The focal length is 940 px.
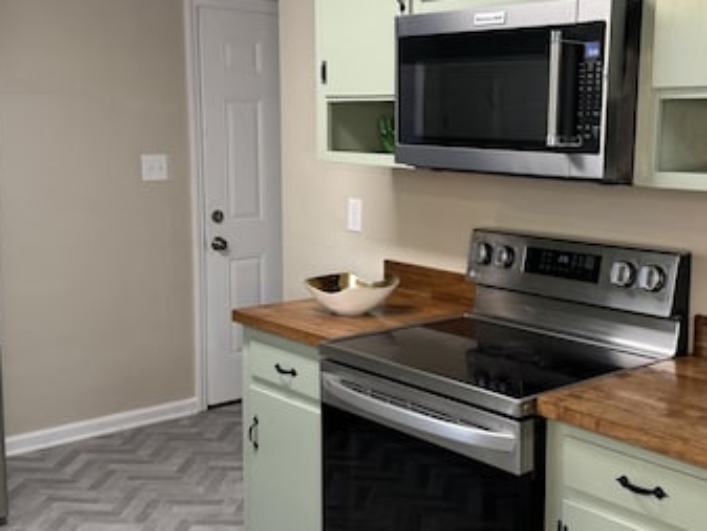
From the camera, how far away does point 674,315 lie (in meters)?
2.21

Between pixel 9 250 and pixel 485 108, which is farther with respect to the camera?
pixel 9 250

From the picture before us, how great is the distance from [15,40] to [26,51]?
6 cm

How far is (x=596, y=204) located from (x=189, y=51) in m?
2.62

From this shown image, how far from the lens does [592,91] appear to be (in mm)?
1986

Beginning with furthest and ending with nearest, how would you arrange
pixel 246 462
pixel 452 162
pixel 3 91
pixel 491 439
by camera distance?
pixel 3 91 → pixel 246 462 → pixel 452 162 → pixel 491 439

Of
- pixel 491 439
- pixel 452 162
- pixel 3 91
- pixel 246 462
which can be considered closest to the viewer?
pixel 491 439

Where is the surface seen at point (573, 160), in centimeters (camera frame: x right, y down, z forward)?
(49, -23, 204)

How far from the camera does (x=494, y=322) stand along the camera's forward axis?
105 inches

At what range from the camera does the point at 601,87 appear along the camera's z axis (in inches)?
77.6

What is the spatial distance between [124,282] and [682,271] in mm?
2910

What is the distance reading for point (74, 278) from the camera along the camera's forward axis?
4.32 meters

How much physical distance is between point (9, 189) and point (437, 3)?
2.32m

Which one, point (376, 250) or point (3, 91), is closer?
point (376, 250)

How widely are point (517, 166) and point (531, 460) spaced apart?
2.27 ft

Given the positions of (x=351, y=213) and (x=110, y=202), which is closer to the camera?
(x=351, y=213)

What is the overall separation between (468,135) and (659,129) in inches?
20.4

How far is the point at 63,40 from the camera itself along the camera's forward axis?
4158 mm

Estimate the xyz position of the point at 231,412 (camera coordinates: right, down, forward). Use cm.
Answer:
(-59, 73, 479)

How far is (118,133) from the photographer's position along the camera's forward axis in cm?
435

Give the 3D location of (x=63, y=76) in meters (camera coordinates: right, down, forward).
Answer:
(-1.23, -0.81, 4.18)

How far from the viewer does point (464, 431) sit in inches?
80.0

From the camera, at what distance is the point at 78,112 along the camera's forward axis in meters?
4.23
